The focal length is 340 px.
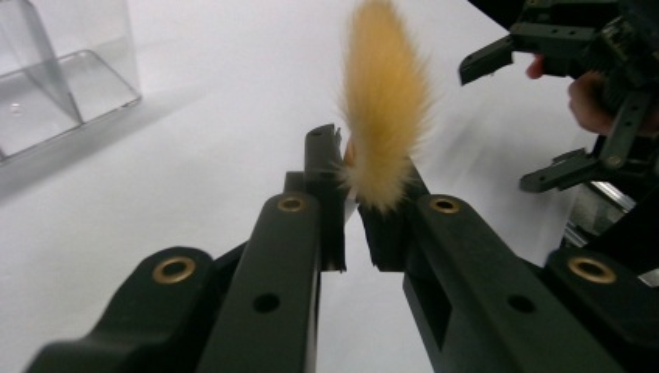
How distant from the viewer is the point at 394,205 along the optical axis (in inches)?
3.46

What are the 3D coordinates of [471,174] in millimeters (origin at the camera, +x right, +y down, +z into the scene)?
(128, -11, 304)

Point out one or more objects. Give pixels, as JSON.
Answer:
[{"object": "tan bristle tuft", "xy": [384, 117]}, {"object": "clear divided box", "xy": [53, 76]}]

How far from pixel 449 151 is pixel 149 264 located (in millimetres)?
288

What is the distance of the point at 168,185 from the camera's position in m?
0.207

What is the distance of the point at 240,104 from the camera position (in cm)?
25.8

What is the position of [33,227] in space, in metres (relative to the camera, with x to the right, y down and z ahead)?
(-0.153, 0.021, 0.172)

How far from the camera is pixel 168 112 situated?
9.20 inches

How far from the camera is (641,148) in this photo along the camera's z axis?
0.201m

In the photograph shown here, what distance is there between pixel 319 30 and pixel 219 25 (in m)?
0.098

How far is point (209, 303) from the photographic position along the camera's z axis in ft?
0.202

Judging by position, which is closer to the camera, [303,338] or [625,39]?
[303,338]

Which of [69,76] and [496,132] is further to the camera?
[496,132]

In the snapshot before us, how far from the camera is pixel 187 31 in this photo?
0.279 m

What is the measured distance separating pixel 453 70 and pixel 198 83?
27.8cm

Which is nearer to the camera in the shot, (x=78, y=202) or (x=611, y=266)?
(x=611, y=266)

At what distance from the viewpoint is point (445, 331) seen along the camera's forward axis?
0.072 metres

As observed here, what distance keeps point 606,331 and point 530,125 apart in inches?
15.31
